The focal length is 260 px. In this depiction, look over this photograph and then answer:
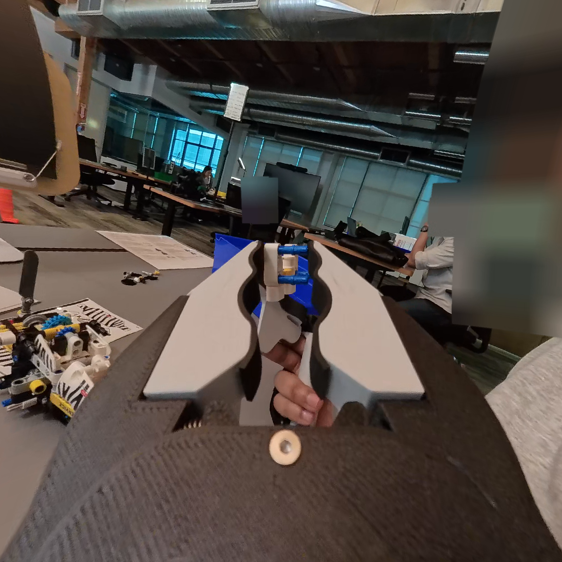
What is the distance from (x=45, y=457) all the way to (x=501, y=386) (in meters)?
0.366

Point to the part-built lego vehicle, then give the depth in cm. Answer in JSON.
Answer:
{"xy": [44, 362], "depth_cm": 20.9}

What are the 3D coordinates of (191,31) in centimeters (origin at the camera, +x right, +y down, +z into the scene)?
(-111.8, -313.5, 318.4)

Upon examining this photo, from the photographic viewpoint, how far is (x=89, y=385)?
0.646ft

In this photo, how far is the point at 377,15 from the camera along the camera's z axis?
2021mm

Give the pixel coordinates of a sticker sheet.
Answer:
(95, 318)

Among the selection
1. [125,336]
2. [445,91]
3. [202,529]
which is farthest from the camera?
[445,91]

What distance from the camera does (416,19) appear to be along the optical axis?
1.928m

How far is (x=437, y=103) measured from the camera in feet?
12.027

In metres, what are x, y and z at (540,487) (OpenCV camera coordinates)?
(0.144, 0.114, 0.147)

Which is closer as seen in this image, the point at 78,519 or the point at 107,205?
the point at 78,519

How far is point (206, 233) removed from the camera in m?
4.982

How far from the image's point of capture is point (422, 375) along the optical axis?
6.8 cm

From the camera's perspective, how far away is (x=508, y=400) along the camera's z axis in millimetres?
211

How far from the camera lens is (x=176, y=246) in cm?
81.2

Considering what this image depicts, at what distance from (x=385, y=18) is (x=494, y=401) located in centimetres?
296.3

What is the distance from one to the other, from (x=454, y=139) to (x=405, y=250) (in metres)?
3.395

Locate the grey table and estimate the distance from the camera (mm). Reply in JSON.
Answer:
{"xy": [78, 260], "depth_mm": 518}

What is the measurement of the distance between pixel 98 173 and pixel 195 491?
542.0 centimetres

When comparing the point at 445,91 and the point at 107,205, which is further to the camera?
the point at 107,205

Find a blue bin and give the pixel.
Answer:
[227,250]
